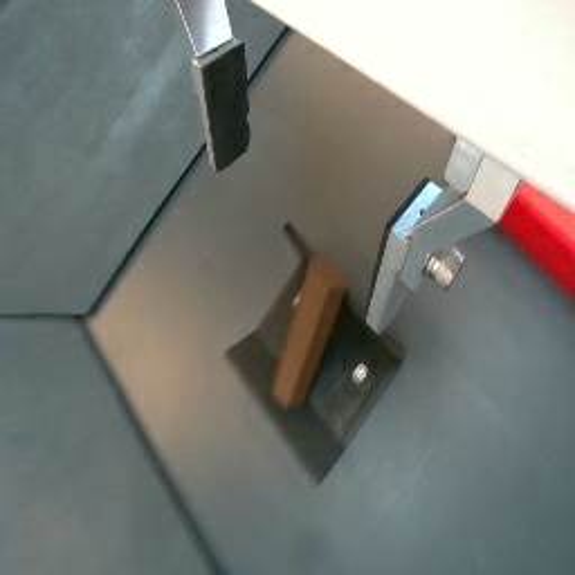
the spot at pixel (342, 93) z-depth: 38 cm
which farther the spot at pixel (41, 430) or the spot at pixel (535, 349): the spot at pixel (41, 430)
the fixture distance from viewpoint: 31 cm
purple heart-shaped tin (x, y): can't see any purple heart-shaped tin
